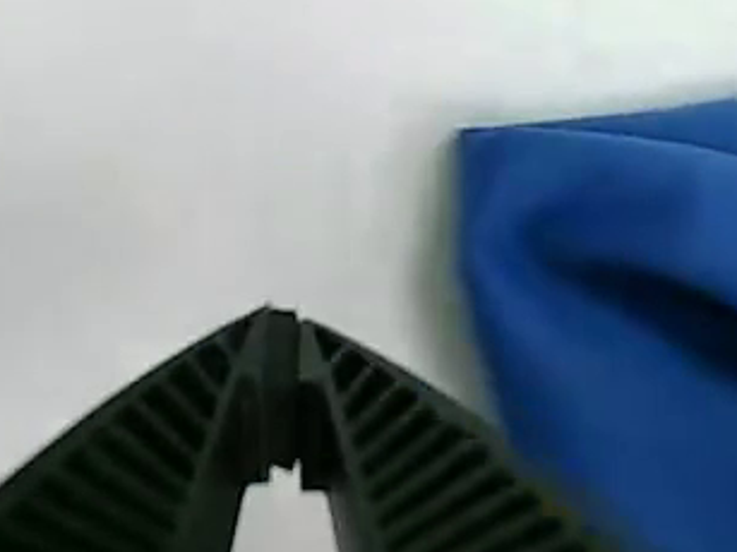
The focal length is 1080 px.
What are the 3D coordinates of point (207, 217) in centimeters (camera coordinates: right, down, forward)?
(-2.6, -1.0, 17.5)

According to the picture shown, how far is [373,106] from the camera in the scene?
0.560 ft

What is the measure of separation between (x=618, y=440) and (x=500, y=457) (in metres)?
0.077

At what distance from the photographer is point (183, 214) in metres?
0.175

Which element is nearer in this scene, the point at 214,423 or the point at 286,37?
the point at 214,423

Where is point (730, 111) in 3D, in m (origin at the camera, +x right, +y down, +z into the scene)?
(0.057, -0.026, 0.170)

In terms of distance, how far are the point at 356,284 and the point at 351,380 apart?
0.055m

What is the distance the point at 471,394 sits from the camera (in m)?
0.181

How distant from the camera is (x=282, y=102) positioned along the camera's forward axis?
0.171 m

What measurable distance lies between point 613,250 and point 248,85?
62 mm

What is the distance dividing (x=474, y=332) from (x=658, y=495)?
1.56 inches

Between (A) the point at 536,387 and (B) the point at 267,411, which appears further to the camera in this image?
(A) the point at 536,387

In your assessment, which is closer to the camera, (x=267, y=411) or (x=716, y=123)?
(x=267, y=411)

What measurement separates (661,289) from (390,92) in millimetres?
52

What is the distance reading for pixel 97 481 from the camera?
0.331 ft

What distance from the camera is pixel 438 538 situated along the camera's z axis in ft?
0.312

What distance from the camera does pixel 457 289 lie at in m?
0.177

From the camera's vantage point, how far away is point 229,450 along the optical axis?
113 mm

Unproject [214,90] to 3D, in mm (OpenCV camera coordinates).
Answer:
(-25, -30, 171)

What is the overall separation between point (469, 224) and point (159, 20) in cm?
5.9

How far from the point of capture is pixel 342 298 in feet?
0.583
